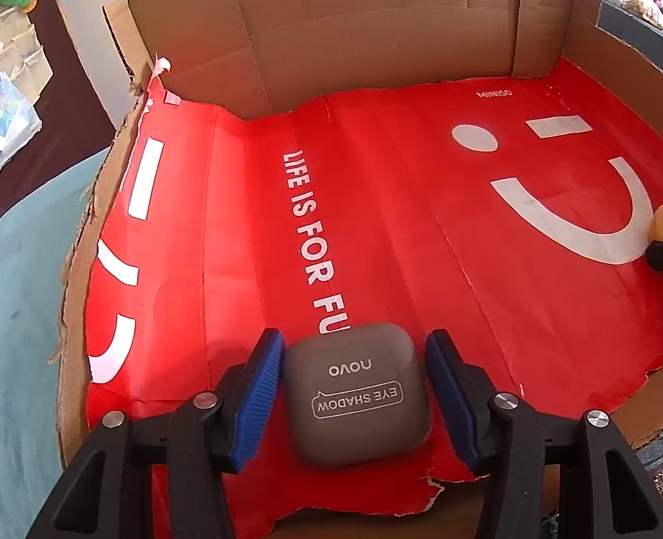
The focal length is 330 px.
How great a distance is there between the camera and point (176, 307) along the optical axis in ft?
0.41

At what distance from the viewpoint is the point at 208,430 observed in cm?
6.4

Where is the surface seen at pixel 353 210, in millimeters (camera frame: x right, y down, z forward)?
(11, -30, 164)

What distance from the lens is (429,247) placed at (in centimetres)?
14.6

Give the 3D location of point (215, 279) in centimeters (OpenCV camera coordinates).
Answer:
(-5.2, 0.5, 14.0)

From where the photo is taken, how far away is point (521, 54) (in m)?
0.20

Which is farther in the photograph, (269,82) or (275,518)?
(269,82)

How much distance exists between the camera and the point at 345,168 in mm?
180

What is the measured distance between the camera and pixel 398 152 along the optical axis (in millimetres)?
182

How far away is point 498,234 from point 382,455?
4.52 inches

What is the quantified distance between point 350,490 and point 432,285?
89mm

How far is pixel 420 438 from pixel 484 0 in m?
0.28

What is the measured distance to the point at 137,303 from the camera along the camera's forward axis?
0.12 m

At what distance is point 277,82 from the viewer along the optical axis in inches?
8.07

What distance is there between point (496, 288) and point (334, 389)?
0.08 m

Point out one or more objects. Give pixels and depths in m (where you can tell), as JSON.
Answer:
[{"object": "cardboard box", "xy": [382, 22], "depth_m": 0.179}, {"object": "teal cloth", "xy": [1, 340]}, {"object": "grey eye shadow case", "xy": [356, 398], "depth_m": 0.095}, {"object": "red sheet", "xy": [409, 234], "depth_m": 0.151}]

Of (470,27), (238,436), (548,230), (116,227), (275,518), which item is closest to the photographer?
(238,436)

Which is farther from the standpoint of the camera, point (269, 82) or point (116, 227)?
point (269, 82)
